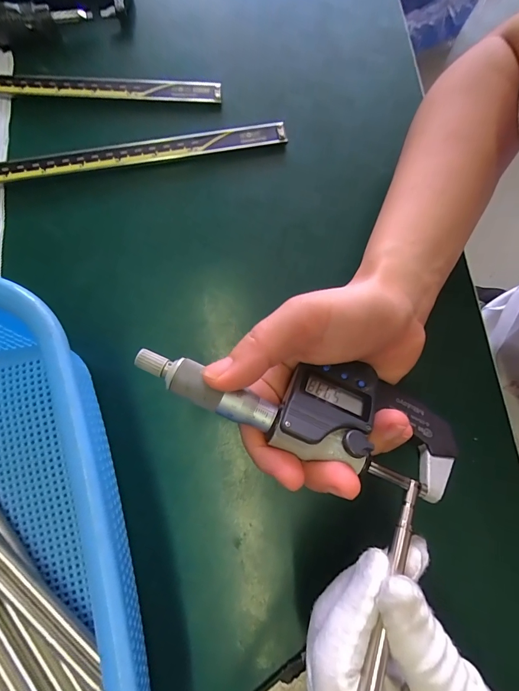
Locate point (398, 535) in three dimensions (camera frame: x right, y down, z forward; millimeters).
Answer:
(62, 85, 150)

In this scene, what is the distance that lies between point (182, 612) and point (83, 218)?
10.22 inches

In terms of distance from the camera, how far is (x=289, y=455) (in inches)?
5.99

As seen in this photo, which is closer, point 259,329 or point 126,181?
point 259,329

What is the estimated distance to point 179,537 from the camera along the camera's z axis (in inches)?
8.23

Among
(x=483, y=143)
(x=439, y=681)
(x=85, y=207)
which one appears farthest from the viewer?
(x=85, y=207)

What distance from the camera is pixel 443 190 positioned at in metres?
0.190

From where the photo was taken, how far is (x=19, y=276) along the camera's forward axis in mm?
220

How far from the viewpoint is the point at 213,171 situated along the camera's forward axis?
0.242m

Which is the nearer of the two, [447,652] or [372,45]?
[447,652]

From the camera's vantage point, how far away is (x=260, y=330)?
0.149 m

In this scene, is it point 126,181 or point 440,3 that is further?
point 440,3

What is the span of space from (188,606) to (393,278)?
22.2 cm

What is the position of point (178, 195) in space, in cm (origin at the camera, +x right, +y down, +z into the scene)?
(-5.9, -10.9, 24.4)

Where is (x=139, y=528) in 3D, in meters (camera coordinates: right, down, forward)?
(-0.071, 0.110, 0.201)

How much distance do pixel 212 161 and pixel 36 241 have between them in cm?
13.3

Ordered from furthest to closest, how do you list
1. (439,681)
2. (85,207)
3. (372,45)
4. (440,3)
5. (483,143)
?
(440,3) → (372,45) → (85,207) → (483,143) → (439,681)

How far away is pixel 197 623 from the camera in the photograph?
20.1cm

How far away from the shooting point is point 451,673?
0.404 ft

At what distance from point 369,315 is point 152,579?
0.192 meters

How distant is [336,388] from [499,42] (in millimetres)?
228

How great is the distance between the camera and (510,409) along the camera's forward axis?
265 millimetres

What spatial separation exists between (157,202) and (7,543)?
0.759 feet
